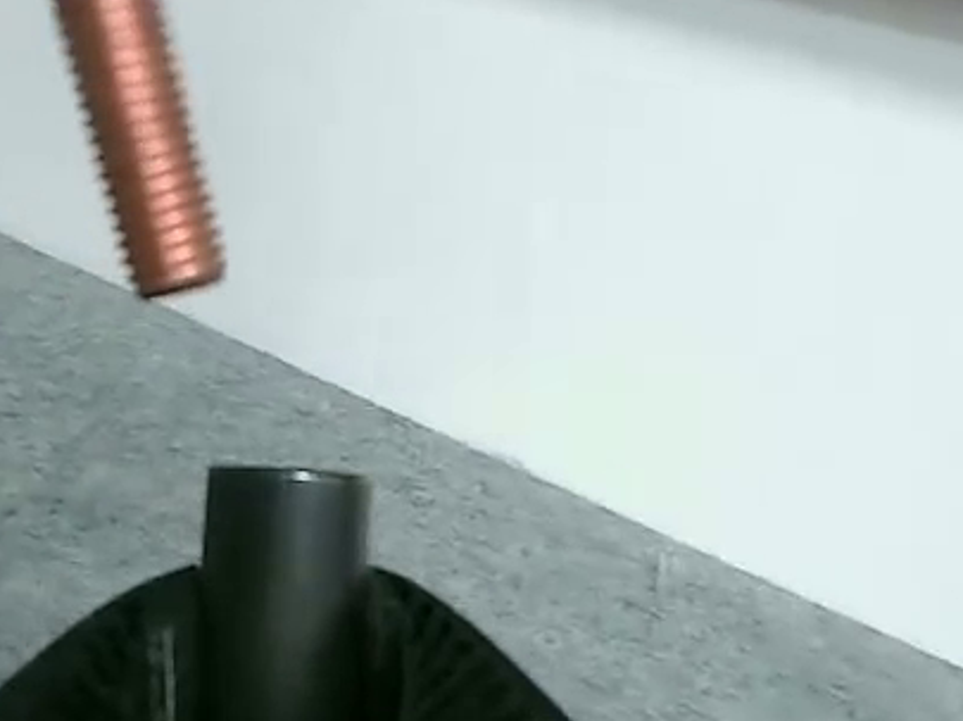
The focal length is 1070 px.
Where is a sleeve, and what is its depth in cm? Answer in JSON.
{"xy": [286, 562], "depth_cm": 10.3}
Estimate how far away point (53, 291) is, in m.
0.570
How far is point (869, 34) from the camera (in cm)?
38.5
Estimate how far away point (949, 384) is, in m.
0.399
